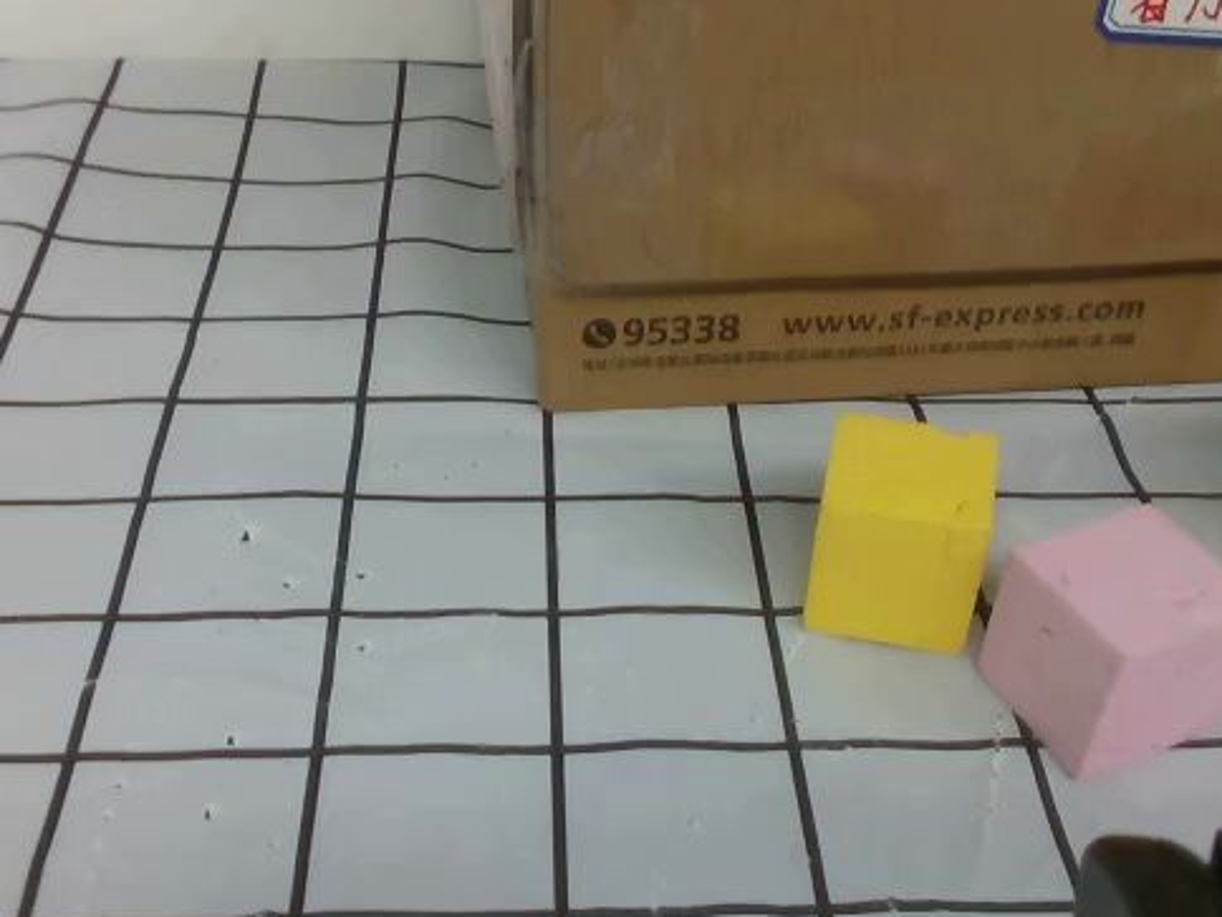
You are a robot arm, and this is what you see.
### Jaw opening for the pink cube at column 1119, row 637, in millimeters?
A grasp on the pink cube at column 1119, row 637 requires a jaw opening of about 50 millimeters.

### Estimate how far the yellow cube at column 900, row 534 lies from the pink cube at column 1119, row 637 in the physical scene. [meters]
The Euclidean distance from the pink cube at column 1119, row 637 to the yellow cube at column 900, row 534 measures 0.050 meters.

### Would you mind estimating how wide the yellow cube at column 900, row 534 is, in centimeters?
The yellow cube at column 900, row 534 has a width of 3.6 centimeters.

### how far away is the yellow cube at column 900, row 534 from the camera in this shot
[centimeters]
The yellow cube at column 900, row 534 is at a depth of 32.0 centimeters.

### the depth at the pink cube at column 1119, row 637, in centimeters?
The depth of the pink cube at column 1119, row 637 is 29.2 centimeters.

